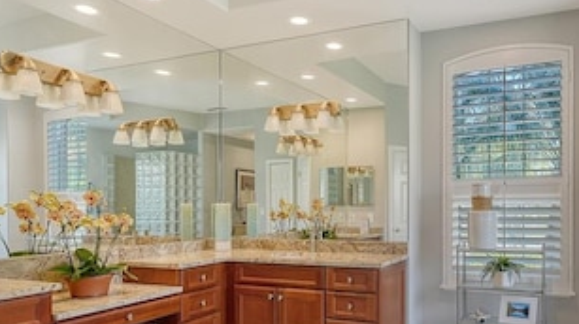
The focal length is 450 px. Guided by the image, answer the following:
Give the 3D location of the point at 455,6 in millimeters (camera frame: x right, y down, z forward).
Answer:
(1226, -1115, 3182)

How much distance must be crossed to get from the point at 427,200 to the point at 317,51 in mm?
1559

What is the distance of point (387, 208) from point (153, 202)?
1.96 m

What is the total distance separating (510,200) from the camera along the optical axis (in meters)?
3.22

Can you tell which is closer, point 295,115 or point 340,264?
point 340,264

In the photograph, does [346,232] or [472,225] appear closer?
[472,225]

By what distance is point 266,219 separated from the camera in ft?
13.5

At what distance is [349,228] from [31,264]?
7.09 ft

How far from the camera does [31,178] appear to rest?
313 cm

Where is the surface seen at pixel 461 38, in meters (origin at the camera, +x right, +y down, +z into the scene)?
(1.42, -1.00, 3.55)

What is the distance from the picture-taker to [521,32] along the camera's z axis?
10.8ft

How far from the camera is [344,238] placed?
147 inches

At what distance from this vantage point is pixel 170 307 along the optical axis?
308 centimetres

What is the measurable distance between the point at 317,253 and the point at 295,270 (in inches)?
18.7

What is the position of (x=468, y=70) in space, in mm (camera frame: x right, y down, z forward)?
(1471, -733, 3485)

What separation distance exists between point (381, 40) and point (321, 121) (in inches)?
32.9

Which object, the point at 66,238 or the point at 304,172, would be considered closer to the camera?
the point at 66,238

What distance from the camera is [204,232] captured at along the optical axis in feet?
14.1

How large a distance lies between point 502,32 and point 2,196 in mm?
3520

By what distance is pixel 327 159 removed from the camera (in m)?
3.88

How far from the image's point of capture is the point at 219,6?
3407mm
